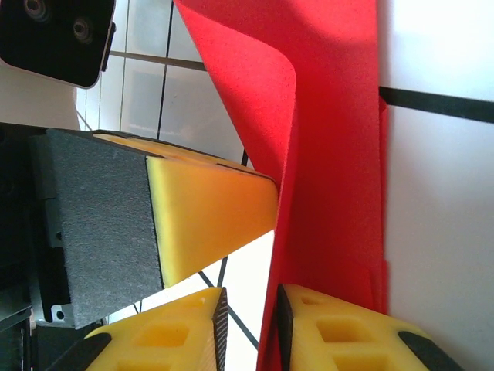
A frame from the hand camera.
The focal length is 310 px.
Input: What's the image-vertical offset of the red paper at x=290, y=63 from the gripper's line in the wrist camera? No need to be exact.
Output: 6 centimetres up
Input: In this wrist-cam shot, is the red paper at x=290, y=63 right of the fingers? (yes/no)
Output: Yes
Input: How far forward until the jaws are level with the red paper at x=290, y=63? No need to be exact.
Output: 4 centimetres
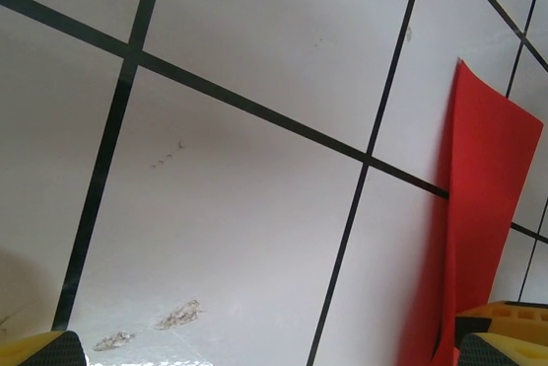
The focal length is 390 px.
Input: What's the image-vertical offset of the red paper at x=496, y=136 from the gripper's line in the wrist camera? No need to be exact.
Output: 1 centimetre up
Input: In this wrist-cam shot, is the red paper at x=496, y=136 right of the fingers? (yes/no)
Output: Yes
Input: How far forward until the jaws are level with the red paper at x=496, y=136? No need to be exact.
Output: 15 centimetres
